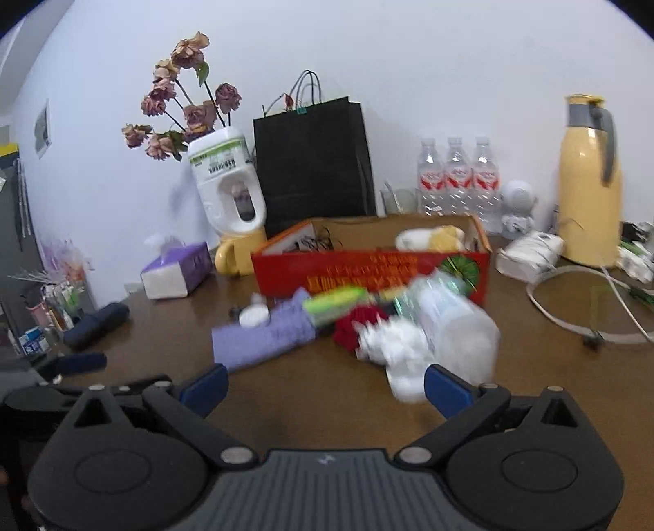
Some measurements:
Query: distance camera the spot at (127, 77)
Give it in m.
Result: 0.76 m
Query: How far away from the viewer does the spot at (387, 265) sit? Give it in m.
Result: 0.36 m
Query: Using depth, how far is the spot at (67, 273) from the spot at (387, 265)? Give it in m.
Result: 1.94 m
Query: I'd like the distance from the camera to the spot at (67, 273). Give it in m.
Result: 1.35 m
